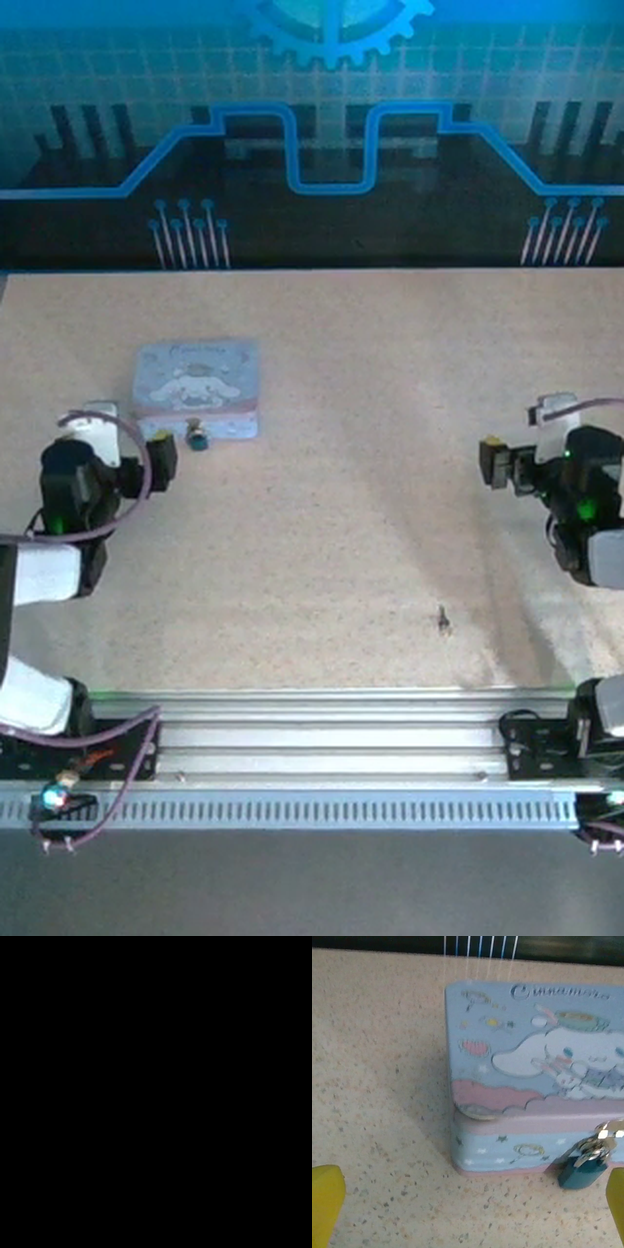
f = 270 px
How far away from the viewer does the padlock at [581, 1170] sit? Roughly is fine. Answer: 17 cm
What lateral and vertical jog brings the TCP onto the line toward the tin box at [553, 1056]? Roughly is fine. Answer: 5 cm to the right / 2 cm up
Is 20 cm more than the distance from the fingertips to the clasp at [611, 1128]? Yes or no? Answer: yes
How far in front of the tool tip does the tin box at [553, 1056] sit along the approach axis, ignoring sideways offset? Roughly is fine. Answer: 8 cm
